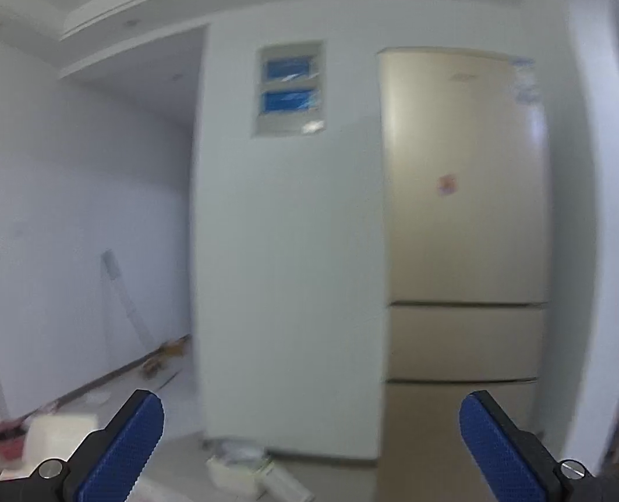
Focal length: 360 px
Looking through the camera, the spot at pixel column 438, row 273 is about 100.1 centimetres away.
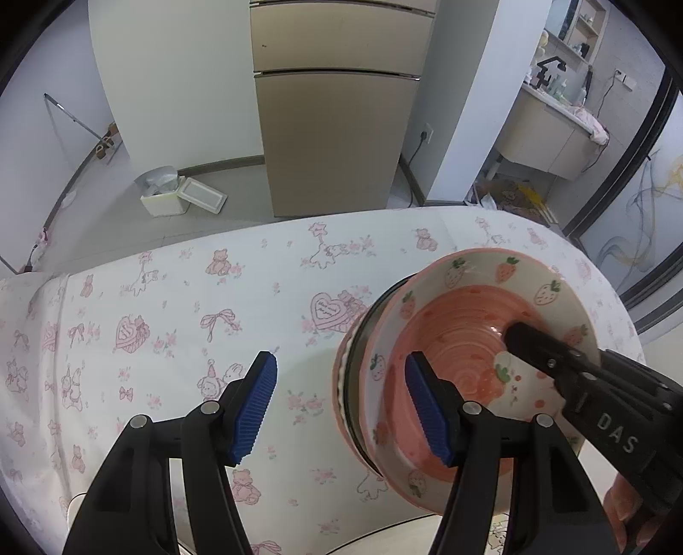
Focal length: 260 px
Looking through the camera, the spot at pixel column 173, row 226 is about 114.9 centimetres away.
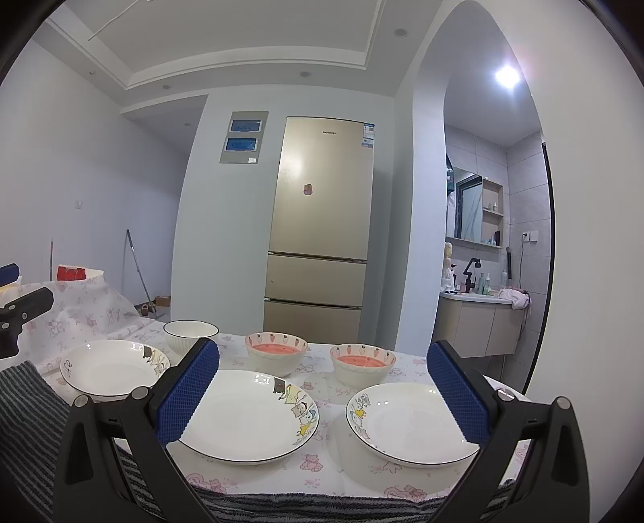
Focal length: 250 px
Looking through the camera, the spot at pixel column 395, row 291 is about 152.2 centimetres away.
